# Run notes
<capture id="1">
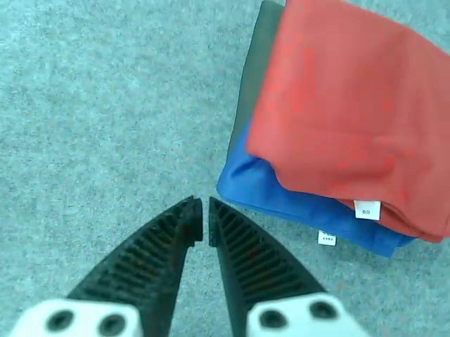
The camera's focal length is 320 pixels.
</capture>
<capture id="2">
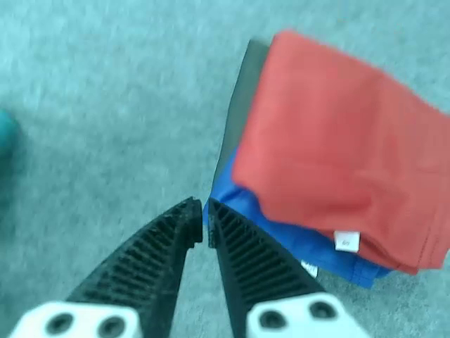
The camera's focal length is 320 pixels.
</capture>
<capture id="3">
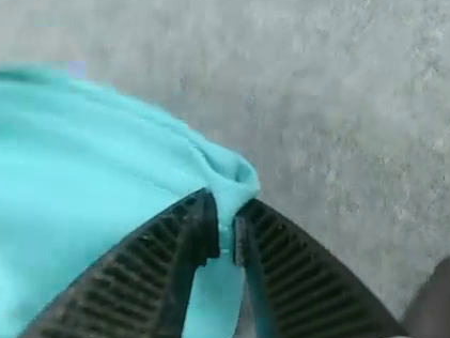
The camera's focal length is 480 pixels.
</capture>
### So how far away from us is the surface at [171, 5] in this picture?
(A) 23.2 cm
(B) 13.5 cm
A

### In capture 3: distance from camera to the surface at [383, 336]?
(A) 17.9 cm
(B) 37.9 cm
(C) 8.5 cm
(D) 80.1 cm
C

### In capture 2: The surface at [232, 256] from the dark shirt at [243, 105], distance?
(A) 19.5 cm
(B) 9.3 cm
A

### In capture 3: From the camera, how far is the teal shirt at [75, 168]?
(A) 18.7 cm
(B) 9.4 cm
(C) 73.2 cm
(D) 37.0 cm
A

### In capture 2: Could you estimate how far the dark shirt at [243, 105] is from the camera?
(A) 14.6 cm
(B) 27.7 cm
B

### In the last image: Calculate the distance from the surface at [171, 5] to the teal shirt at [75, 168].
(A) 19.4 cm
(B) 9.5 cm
B

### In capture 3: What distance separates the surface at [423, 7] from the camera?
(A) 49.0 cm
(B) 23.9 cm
B

